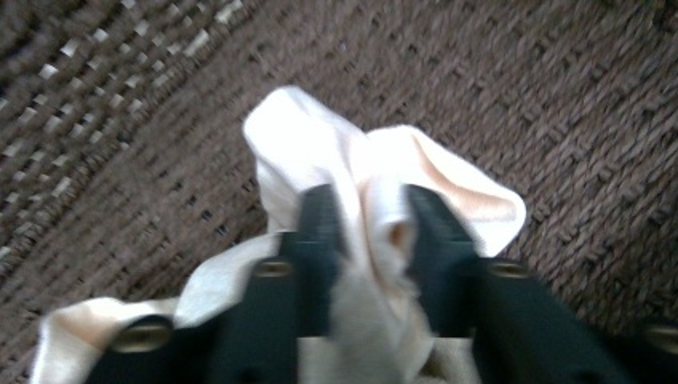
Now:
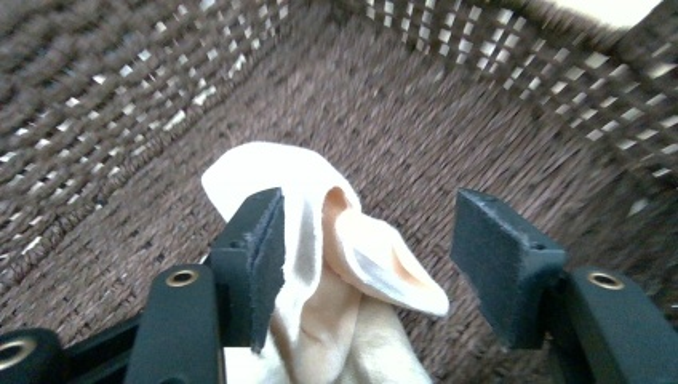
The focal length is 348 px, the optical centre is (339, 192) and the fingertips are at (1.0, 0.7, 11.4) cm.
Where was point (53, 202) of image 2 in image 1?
[75, 140]
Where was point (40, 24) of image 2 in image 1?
out of view
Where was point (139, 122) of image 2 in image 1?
[156, 45]
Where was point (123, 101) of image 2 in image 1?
[134, 18]
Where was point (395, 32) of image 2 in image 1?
out of view
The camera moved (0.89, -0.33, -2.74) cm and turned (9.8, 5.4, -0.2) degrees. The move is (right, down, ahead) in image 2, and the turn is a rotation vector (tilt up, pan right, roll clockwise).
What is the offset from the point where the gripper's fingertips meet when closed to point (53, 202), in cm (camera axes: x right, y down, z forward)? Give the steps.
Match in image 1: (75, 140)
Lens distortion: small
With the camera's turn undone = (75, 140) rotated by (-9.8, -5.4, 0.2) degrees = (23, 197)
Disparity in x = 23 - 53 = -30 px
Pixels from centre = 23 - 339 = -316 px
Depth = (focal length × move right - pixels from centre × move ahead) / disparity = (348 × 0.89 - (-316) × (-2.74)) / (-30) = (309.72 - 865.84) / (-30) = -556.12 / (-30) = 18.5 cm
Right of the camera ≈ -15.4 cm
Down from the camera ≈ 0.5 cm
From the fingertips = (right, down, depth) - fingertips = (-15.4, 0.5, 18.5) - (1.0, 0.7, 11.4) = (-16.4, -0.2, 7.1) cm
Between the fingers? no
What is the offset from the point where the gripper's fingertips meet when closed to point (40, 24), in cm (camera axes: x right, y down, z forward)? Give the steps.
Match in image 1: out of view, so can't triangulate
Estimated depth ≈ 13.0 cm
Right of the camera = (x - centre x) × depth / focal length = (40 - 339) × 13.0 / 348 = -11.2 cm
Down from the camera = (y - centre y) × depth / focal length = (24 - 192) × 13.0 / 348 = -6.3 cm
From the fingertips = (right, down, depth) - fingertips = (-11.2, -6.3, 13.0) - (1.0, 0.7, 11.4) = (-12.2, -7.0, 1.6) cm
Between the fingers? no
